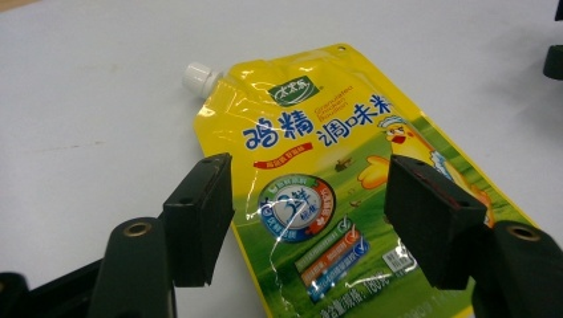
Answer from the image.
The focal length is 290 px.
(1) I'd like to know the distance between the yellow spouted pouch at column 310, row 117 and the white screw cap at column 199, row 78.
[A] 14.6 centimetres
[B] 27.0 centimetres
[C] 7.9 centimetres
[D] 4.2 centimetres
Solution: [C] 7.9 centimetres
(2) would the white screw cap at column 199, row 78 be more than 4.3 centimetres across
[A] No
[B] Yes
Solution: [A] No
